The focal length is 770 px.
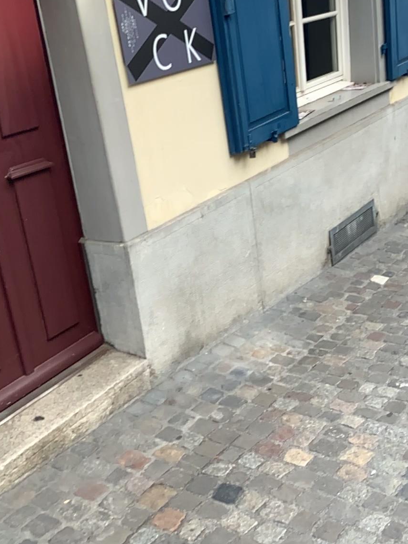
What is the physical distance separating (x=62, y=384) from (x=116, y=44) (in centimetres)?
133

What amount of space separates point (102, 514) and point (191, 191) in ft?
4.88

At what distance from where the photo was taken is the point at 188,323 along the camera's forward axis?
3469mm

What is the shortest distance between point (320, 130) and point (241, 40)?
103 cm

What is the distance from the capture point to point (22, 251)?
292 centimetres

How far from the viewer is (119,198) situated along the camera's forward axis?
2.99 m

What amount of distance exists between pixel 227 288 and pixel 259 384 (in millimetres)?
616

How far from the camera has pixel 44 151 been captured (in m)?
2.96

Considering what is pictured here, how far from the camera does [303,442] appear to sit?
2.78 meters

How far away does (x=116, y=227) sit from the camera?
3017 mm

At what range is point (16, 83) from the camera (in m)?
2.80

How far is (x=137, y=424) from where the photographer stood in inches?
117

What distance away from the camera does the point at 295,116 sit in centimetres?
412

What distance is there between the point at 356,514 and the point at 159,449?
0.79 meters

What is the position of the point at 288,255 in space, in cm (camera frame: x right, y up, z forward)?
(46, 9, 413)

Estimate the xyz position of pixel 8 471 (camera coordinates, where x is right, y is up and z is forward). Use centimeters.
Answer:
(-66, -67, 264)

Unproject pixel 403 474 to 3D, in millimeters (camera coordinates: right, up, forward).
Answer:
(662, -673, 2518)
